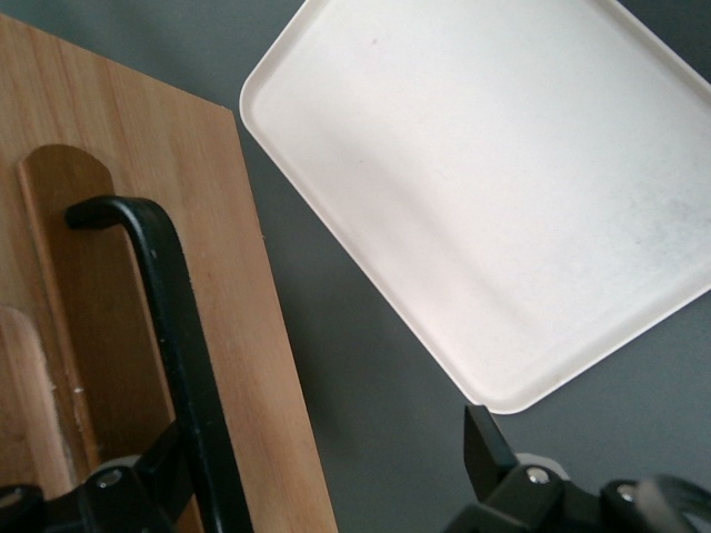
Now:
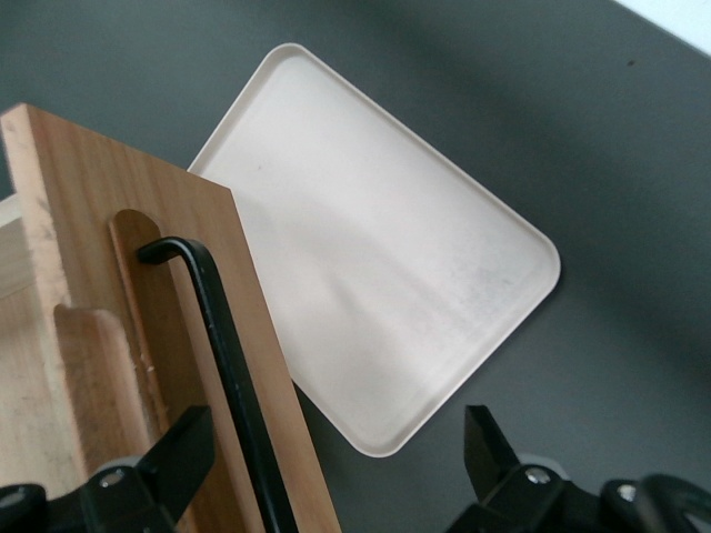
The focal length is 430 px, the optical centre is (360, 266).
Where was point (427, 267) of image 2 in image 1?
[596, 192]
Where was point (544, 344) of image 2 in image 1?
out of view
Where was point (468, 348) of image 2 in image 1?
[636, 300]
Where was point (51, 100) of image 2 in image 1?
out of view
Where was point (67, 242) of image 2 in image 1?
moved
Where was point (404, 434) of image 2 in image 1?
[532, 391]
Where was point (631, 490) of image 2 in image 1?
on the gripper
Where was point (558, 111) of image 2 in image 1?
out of view
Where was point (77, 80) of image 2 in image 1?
out of view
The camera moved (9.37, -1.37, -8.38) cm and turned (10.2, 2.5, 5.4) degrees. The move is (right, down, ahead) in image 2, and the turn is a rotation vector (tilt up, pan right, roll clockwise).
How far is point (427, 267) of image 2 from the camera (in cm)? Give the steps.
In image 1: (596, 192)
Lens distortion: small
With the camera's turn undone = (596, 192) rotated by (-10.2, -2.5, -5.4) degrees = (564, 250)
Parallax in x = 564 - 427 = 137 px
Pixels from centre = 564 - 360 = 204 px
Depth = (focal length × move right - pixels from centre × move ahead) / parallax = (430 × 9.37 - 204 × (-8.38)) / 137 = (4029.1 - (-1709.52)) / 137 = 5738.62 / 137 = 41.9 cm
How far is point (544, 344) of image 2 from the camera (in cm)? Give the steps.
In image 1: out of view, so can't triangulate
Depth by eye ≈ 37.6 cm
